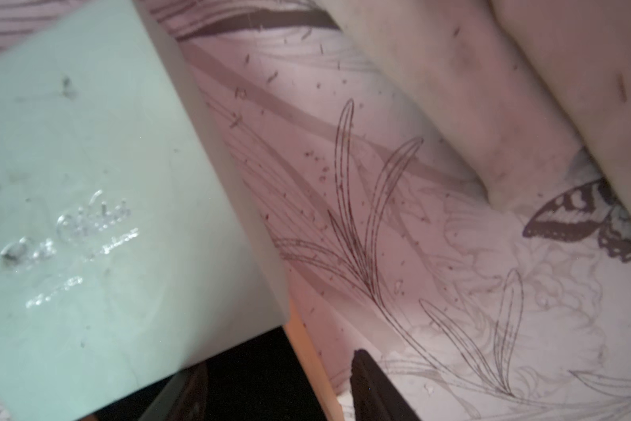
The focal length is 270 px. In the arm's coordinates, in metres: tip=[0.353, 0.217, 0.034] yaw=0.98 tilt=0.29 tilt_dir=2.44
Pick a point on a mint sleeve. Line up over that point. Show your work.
Mint sleeve: at (70, 228)
Spot straight below the gripper: (278, 325)
Gap right in the image: about -0.058 m
Gap up in the image: about 0.050 m
Image right, in the arm's axes = (cos(yaw), sin(yaw)) = (cos(0.98), sin(0.98)) = (0.557, 0.830)
Image up, in the arm's axes = (-sin(yaw), cos(yaw)) = (-0.830, 0.557)
Move = gap right * image right + gap up * image up = -0.058 * (0.557, 0.830) + 0.050 * (-0.830, 0.557) = (-0.074, -0.020) m
Goal = tip + move = (0.353, 0.217) + (-0.074, -0.020) = (0.279, 0.197) m
Distance to move = sqrt((-0.074)^2 + (-0.020)^2) = 0.077 m
Already lined up (within 0.02 m)? 0.077 >= 0.02, so no
